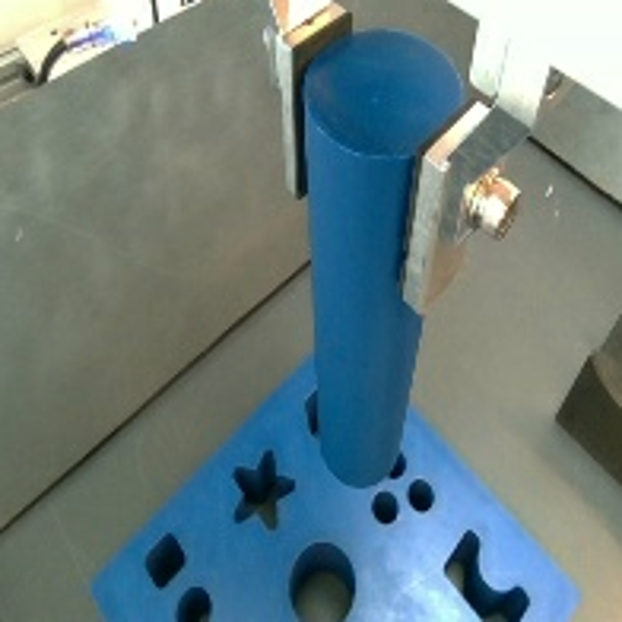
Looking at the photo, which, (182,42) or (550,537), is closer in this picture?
(550,537)

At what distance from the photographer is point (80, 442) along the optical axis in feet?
1.360

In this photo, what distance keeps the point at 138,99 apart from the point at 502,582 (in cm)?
39.7

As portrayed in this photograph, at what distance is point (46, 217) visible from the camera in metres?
0.396

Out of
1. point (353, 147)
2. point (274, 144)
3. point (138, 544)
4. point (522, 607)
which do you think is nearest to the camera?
point (353, 147)

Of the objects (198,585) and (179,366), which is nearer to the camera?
(198,585)

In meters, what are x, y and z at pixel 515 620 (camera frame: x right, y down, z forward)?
(0.138, 0.156, 0.323)

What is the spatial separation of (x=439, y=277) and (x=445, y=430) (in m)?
0.315

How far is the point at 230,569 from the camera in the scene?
1.080 feet

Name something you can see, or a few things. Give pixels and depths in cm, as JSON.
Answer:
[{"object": "long blue rod", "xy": [363, 325], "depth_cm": 15.2}]

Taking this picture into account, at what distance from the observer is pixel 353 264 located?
0.452ft

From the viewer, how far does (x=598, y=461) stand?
405mm

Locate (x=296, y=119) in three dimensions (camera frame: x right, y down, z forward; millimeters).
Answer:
(-4, -40, 140)

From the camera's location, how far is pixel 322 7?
0.138 metres

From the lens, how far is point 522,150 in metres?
0.600

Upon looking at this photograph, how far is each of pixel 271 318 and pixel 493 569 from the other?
0.857 ft

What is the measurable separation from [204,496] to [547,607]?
9.30 inches

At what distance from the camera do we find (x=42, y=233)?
39.5cm
